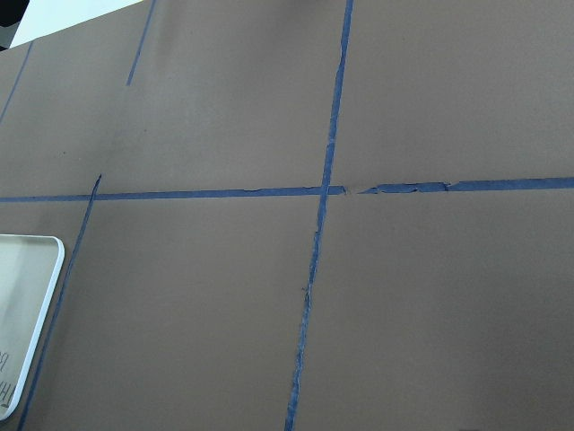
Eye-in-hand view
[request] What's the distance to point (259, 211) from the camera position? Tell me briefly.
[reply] Close to 49 cm.
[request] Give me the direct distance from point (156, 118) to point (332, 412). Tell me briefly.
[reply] Straight line: 49 cm.
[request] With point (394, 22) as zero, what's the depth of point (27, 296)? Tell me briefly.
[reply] About 15 cm further away.
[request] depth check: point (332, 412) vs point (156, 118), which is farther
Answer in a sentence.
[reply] Point (156, 118) is further away.
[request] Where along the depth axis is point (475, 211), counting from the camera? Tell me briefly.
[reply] Depth: 38 cm.
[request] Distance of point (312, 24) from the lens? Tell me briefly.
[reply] Roughly 55 cm.
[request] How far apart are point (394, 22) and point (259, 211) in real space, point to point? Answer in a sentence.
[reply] I get 27 cm.
